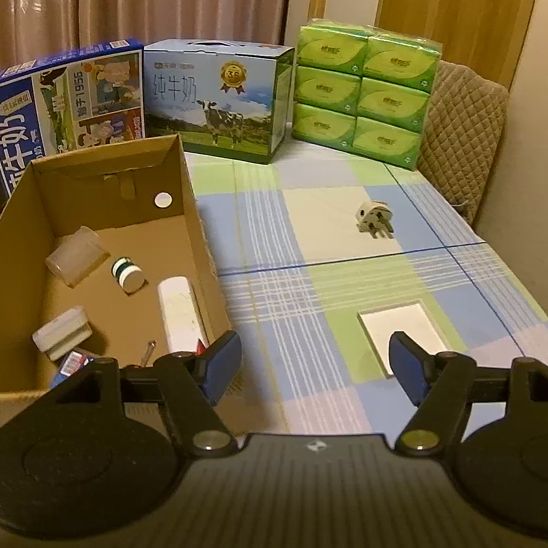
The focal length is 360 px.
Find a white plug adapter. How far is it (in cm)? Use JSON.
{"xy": [375, 218], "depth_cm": 51.0}
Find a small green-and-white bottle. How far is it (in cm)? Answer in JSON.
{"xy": [127, 275], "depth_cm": 36.2}
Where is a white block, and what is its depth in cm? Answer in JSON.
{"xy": [180, 313], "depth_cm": 35.0}
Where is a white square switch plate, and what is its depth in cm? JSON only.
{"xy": [411, 320], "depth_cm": 40.8}
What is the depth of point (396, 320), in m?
0.405
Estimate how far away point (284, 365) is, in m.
0.344
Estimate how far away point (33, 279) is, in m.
0.317
